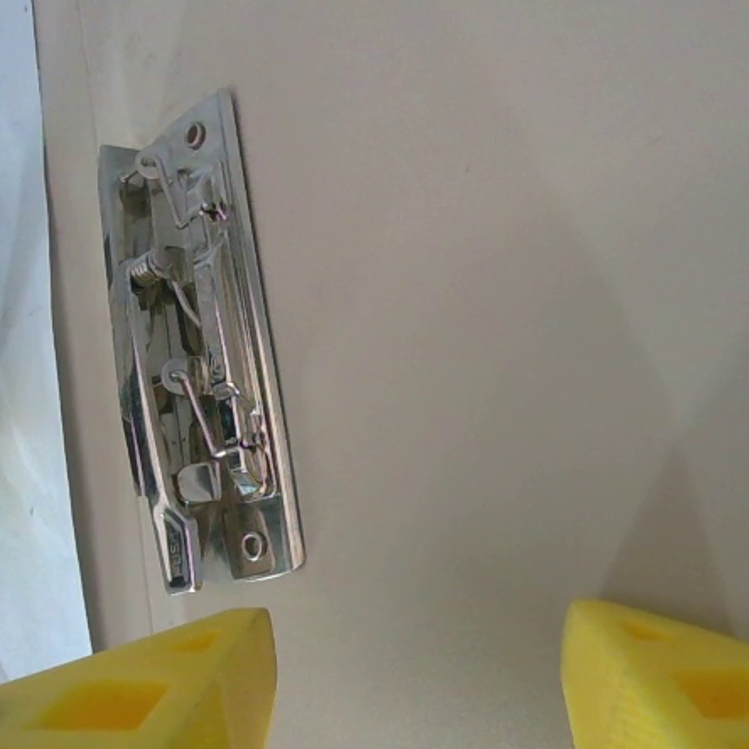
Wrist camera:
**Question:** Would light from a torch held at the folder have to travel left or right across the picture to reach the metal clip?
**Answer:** left

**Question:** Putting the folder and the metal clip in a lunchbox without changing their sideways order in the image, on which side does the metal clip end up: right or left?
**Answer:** left

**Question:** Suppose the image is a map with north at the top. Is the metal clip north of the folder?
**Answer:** no

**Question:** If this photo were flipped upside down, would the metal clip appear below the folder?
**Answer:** no

